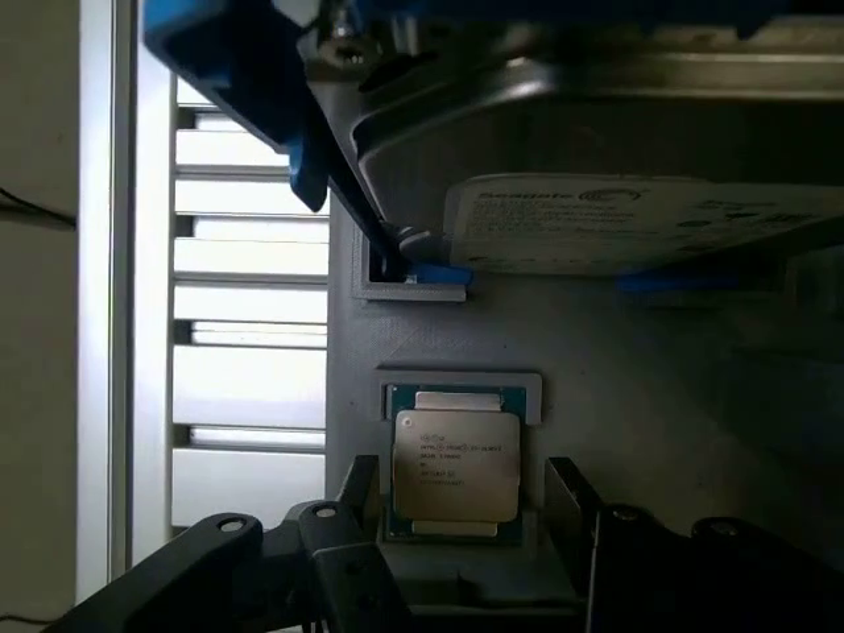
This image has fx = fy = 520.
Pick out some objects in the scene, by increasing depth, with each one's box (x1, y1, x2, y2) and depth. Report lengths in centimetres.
- blue plastic bracket: [144, 0, 409, 281]; 3.9 cm
- silver hard drive: [302, 17, 844, 276]; 5.1 cm
- silver computer processor: [393, 410, 521, 524]; 16.9 cm

